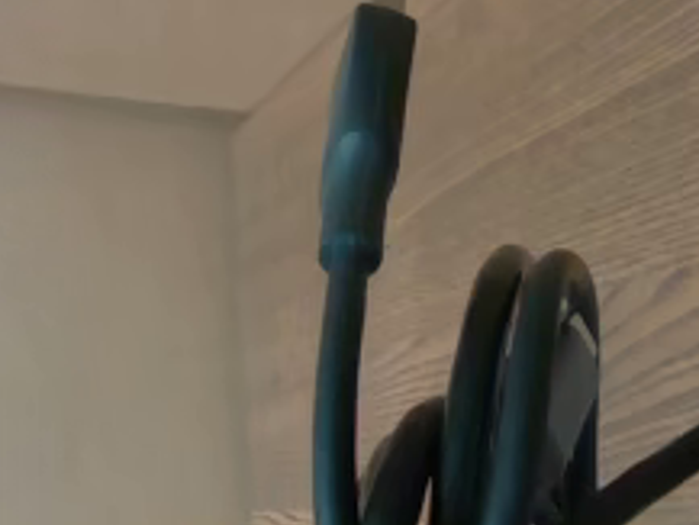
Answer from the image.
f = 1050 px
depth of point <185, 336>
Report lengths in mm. Approximately 1050 mm.
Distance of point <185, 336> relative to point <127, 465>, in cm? It comes to 13.6 cm.
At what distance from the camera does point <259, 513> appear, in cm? 99.0 cm, roughly.
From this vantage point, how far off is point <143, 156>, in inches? It's roughly 41.9 in from the lens.
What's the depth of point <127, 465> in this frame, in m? The depth is 1.002 m.
